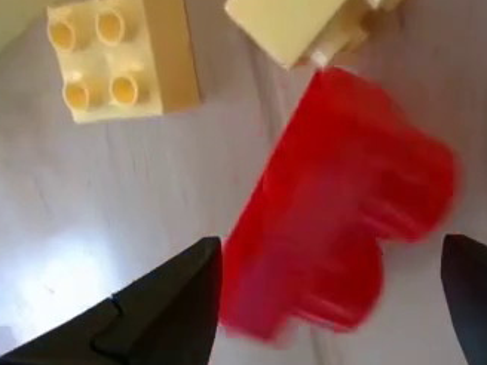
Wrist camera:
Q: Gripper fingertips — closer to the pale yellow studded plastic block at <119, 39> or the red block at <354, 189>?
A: The red block.
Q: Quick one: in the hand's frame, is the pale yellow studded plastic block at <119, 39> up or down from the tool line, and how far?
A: 4.5 cm up.
